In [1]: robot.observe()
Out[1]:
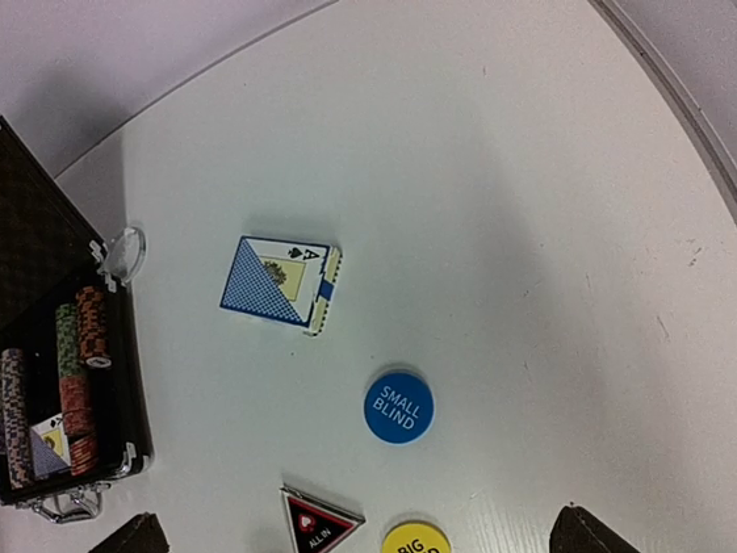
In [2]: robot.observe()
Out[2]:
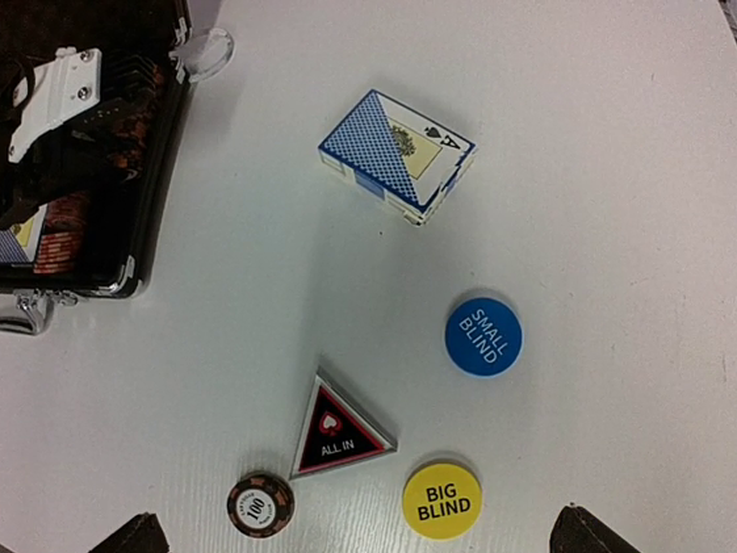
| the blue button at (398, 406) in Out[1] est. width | 2.0 inches |
